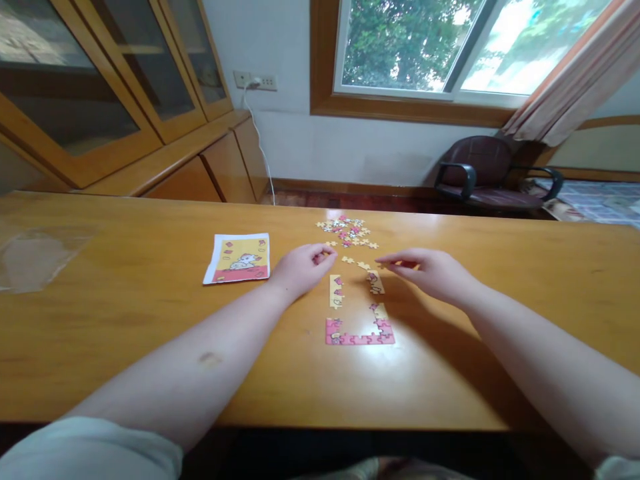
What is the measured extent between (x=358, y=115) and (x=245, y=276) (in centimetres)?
163.0

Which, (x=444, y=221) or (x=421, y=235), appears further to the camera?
(x=444, y=221)

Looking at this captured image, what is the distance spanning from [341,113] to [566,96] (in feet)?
4.140

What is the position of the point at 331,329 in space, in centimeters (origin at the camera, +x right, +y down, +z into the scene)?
(1.8, 17.9, 31.3)

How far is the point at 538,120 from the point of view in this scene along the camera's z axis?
1215 mm

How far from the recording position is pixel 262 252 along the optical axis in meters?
0.427

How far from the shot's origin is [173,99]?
54.92 inches

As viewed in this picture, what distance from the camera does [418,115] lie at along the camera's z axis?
54.06 inches

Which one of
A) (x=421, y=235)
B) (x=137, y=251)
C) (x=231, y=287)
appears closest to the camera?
(x=231, y=287)

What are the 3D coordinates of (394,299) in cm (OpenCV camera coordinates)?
(13.0, 13.7, 35.9)

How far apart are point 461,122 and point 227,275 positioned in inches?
77.16

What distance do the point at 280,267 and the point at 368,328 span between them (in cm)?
18.2

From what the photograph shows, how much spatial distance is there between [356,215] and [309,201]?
135.0 cm

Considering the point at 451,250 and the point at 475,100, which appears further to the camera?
the point at 475,100

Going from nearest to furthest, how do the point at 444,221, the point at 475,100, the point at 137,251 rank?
the point at 137,251 → the point at 444,221 → the point at 475,100

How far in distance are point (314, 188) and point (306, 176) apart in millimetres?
147

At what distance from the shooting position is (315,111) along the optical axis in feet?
4.576

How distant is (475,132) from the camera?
4.873 ft

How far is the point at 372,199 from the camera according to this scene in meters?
1.887

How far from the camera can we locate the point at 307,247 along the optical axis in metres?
0.319

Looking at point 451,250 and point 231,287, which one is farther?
point 451,250

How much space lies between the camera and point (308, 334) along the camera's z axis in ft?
1.009

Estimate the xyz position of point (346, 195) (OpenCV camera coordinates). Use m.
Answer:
(0.238, -0.529, 1.847)
